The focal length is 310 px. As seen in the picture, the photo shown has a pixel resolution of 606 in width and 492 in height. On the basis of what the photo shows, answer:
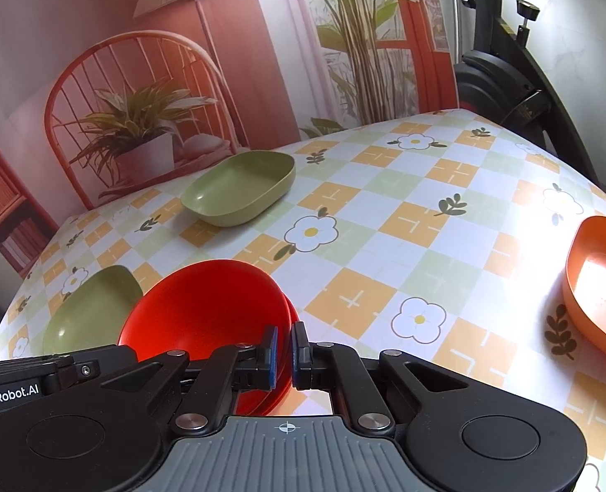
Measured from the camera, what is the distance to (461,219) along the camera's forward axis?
284 millimetres

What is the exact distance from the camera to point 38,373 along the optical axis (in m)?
0.086

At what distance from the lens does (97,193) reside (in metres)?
0.609

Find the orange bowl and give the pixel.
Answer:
(601, 283)

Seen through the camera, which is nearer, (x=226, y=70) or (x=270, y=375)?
(x=270, y=375)

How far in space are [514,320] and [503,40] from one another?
0.649m

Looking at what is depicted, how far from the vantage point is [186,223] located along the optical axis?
404 millimetres

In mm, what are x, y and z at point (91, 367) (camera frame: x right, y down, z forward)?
(-113, 65, 129)

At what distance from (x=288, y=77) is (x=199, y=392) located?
617mm

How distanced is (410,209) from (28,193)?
804 millimetres

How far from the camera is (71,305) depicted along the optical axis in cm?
29.6

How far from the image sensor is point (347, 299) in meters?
0.251

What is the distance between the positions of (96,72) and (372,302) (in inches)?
24.32

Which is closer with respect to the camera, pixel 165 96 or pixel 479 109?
pixel 165 96

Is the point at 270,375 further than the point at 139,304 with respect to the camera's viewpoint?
No

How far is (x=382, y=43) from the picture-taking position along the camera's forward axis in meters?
0.528

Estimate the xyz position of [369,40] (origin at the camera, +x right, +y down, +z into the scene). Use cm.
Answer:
(14.1, -41.9, 52.3)

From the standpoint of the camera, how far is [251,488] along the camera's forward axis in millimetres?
37
